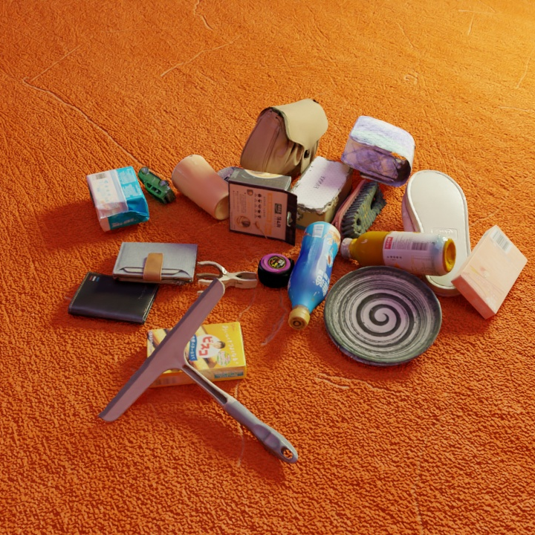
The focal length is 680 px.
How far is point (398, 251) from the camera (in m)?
1.083
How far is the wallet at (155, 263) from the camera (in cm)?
112.7
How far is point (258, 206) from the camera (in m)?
1.161
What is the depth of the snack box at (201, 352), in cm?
99.0
